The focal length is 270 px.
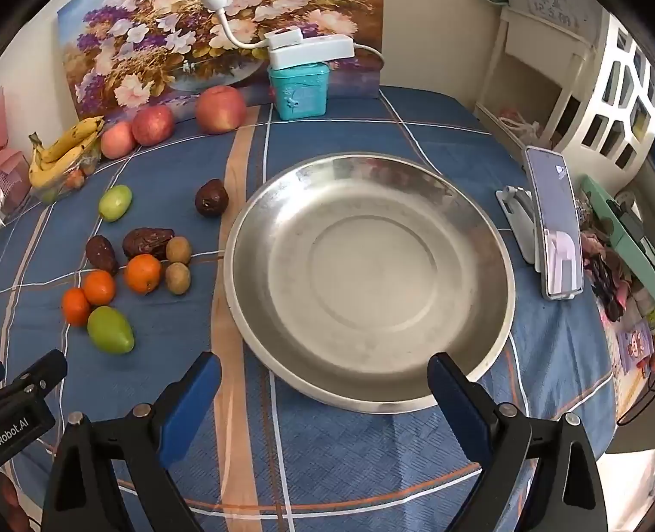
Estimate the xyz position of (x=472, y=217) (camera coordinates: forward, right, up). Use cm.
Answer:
(22.0, 13.7, 4.7)

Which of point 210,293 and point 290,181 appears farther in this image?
point 290,181

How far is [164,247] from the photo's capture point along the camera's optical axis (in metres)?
0.216

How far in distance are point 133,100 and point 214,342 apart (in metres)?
0.464

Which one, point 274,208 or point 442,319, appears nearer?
point 442,319

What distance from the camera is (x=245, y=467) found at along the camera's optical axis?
13.4 centimetres

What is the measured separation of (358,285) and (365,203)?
89 mm

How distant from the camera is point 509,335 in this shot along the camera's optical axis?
0.184 meters

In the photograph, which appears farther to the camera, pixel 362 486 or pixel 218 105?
pixel 218 105

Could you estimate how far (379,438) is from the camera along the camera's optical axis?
0.148 m

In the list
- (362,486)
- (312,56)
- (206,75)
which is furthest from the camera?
(206,75)

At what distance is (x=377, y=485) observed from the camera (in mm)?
128

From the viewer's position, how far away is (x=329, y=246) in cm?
23.0

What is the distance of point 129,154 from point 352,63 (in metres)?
0.408

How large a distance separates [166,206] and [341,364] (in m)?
0.249

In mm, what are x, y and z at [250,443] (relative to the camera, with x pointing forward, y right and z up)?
(144, -52, -120)

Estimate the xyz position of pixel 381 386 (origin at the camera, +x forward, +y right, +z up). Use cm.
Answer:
(15.8, 3.6, -7.9)

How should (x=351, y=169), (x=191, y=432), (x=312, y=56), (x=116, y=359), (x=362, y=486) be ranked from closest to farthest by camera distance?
(x=191, y=432), (x=362, y=486), (x=116, y=359), (x=351, y=169), (x=312, y=56)

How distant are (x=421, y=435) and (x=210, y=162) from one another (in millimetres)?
352

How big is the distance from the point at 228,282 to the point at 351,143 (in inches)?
9.19

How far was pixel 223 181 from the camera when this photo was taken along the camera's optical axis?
0.266 m

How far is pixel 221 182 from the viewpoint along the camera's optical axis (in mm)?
265

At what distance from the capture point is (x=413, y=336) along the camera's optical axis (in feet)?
0.617
